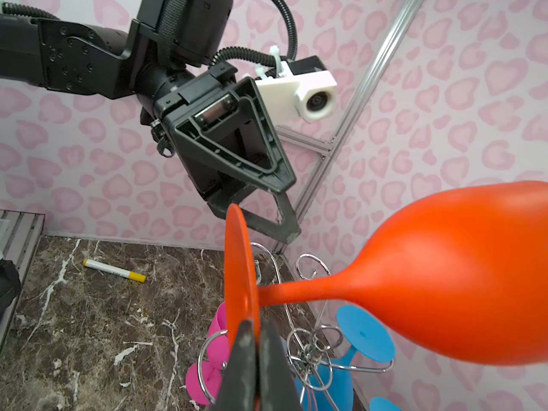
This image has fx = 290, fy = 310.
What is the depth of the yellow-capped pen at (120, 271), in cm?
62.5
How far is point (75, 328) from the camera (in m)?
0.53
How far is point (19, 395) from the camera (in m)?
0.42
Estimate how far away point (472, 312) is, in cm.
10.9
